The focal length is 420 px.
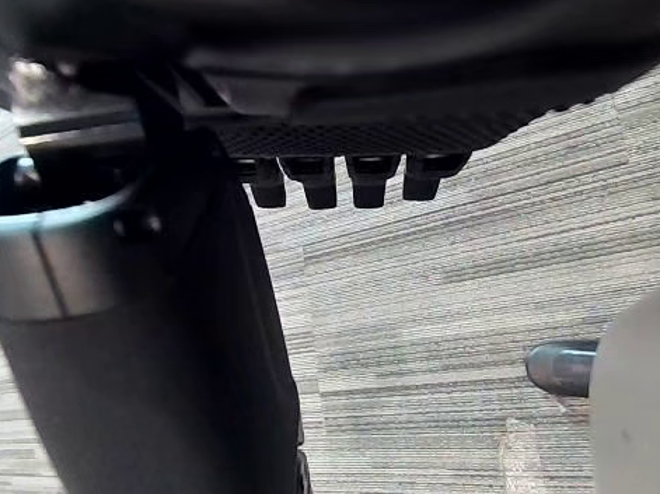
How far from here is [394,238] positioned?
2.058ft

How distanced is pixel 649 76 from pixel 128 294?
650mm

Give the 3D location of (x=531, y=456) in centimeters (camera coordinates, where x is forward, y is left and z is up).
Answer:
(51.3, -24.8, -25.9)

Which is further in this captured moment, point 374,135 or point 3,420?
point 3,420

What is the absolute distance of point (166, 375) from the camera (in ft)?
0.177

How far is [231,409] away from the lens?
0.061 m

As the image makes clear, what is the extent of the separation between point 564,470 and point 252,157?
582 mm

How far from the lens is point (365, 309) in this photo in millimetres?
632

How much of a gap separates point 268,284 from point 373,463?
606 mm

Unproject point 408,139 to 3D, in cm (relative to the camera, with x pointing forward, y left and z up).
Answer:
(7.4, -1.3, 1.8)

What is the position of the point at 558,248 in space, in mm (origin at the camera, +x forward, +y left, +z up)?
(530, -283, -2)

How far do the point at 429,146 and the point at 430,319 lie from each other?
538mm

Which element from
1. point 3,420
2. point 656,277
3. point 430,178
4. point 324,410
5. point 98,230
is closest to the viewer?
point 98,230

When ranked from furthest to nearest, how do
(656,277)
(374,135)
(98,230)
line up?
(656,277) → (374,135) → (98,230)

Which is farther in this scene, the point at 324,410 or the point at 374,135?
the point at 324,410

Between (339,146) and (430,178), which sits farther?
(430,178)

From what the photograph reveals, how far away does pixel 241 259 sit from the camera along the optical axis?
0.066 m

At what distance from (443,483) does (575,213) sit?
388mm

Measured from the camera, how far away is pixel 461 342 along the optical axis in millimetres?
565

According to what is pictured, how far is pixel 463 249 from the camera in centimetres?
58.1

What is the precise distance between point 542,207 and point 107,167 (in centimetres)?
57.4

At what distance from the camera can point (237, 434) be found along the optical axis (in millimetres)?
62

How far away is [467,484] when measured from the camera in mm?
539
